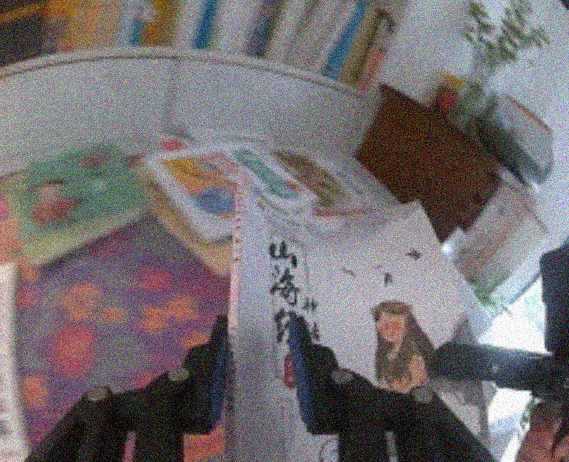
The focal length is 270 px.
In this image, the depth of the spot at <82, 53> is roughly 28.0 centimetres.
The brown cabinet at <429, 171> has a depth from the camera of 54.5 centimetres.
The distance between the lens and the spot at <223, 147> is 41.2 centimetres.
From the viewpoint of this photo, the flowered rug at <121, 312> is 19.8 centimetres away.
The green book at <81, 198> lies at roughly 26.1 centimetres from the camera.
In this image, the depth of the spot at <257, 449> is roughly 8.3 centimetres.
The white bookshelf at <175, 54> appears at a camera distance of 37.2 centimetres.
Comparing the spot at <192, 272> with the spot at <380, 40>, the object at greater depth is the spot at <380, 40>.
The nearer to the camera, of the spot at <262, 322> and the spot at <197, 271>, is the spot at <262, 322>.
